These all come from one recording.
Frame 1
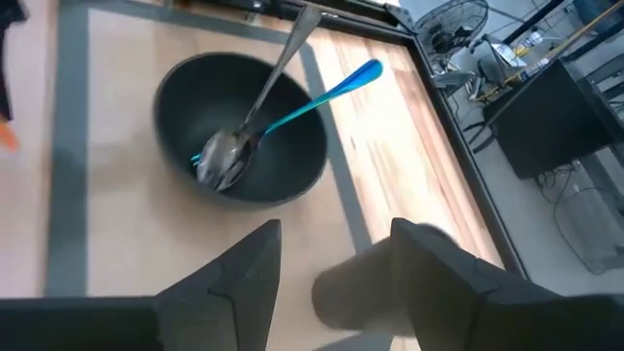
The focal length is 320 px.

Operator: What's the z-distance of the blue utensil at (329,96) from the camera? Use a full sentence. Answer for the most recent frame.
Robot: As far as I can tell, the blue utensil at (329,96) is 304 mm from the camera.
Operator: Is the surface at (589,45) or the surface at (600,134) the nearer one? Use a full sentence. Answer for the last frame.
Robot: From the camera's viewpoint, the closer of the surface at (589,45) and the surface at (600,134) is the surface at (600,134).
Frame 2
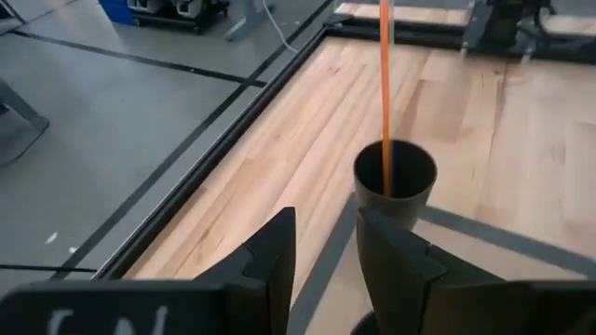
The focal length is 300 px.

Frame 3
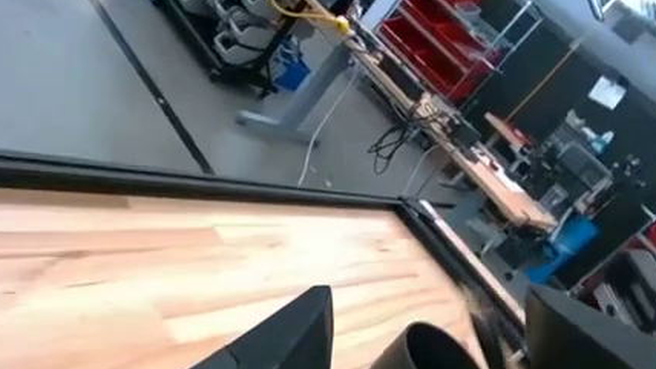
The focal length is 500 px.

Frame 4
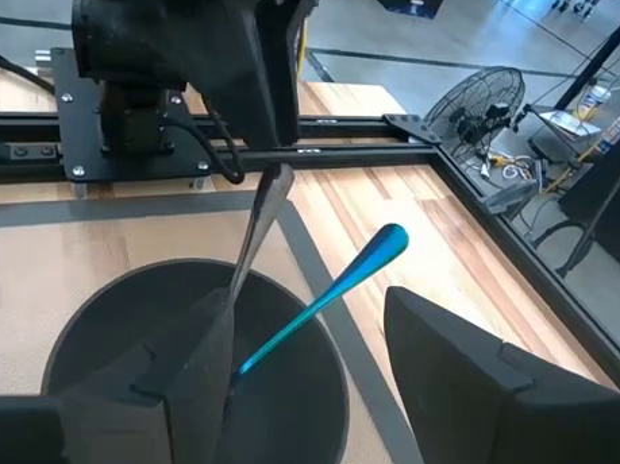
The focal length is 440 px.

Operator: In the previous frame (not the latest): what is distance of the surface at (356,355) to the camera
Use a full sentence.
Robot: From the lens, the surface at (356,355) is about 476 mm away.
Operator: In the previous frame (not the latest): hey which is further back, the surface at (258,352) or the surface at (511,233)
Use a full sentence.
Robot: Out of the surface at (258,352) and the surface at (511,233), the one further from the camera is the surface at (511,233).
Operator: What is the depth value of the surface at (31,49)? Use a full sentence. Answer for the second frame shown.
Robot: From where the picture was taken, the surface at (31,49) is about 3122 mm away.
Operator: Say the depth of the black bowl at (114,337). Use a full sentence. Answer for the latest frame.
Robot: Along the camera's viewing axis, the black bowl at (114,337) is 235 mm out.
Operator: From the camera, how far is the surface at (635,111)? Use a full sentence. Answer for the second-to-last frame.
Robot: Looking through the camera, the surface at (635,111) is about 4100 mm away.
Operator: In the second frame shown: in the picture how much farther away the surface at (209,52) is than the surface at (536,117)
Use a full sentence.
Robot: Behind the surface at (536,117), at a greater camera distance, sits the surface at (209,52), by 2143 mm.
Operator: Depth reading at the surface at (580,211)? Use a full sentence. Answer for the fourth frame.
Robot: The distance from the camera to the surface at (580,211) is 2334 mm.
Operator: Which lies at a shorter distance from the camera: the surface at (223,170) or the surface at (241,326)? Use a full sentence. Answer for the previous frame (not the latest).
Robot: Looking at the surface at (223,170) and the surface at (241,326), the camera sits closer to the surface at (241,326).
